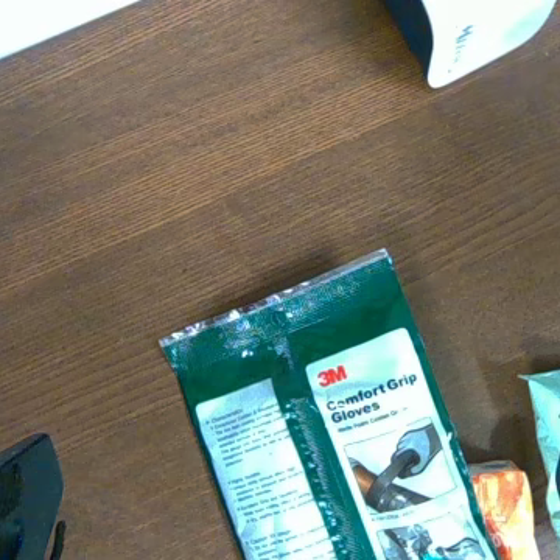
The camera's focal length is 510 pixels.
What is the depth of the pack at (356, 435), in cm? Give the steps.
True size ≈ 13.2 cm
Edges: (219, 488), (443, 402)
Apparent size = √((443 - 219)² + (488 - 402)²) = 240 px
Depth = focal length · true size / apparent size = 510 · 13.2 / 240 = 28.1 cm
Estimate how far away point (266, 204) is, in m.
0.317
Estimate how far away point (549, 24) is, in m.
0.334
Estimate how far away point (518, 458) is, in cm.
29.6
